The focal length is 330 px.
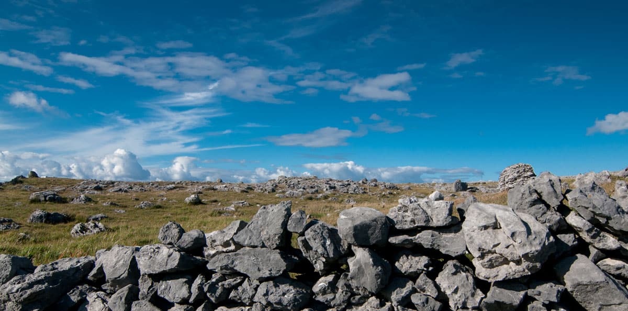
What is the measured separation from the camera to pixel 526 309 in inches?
269

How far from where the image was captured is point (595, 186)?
7.40 meters

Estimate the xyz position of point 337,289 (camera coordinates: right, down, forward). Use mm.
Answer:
(539, 3026, 7543)

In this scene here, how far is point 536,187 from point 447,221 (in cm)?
249

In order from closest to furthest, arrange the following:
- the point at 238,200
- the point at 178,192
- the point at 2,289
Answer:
1. the point at 2,289
2. the point at 238,200
3. the point at 178,192

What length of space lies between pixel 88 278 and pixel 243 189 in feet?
128

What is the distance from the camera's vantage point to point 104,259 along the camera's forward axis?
29.3 feet

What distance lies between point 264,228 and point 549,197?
21.6 ft

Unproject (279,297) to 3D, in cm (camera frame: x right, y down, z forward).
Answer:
(-77, 314, 738)

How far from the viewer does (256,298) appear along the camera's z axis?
754 centimetres

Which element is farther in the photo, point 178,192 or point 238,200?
point 178,192

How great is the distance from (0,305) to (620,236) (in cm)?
1414

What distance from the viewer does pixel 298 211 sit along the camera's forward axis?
7992 mm

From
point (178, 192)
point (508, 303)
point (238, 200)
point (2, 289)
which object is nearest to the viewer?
point (508, 303)

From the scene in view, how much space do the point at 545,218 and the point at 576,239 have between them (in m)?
0.77

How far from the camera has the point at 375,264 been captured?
23.4ft

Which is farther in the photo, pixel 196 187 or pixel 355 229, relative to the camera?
pixel 196 187

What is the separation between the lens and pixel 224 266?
7770 mm

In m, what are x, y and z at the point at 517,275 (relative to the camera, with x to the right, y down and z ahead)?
(3.96, 2.33, 6.49)

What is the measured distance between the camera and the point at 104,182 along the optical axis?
194 ft

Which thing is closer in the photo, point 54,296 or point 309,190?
point 54,296

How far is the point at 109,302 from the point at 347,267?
6018 millimetres

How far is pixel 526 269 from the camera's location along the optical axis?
645 centimetres
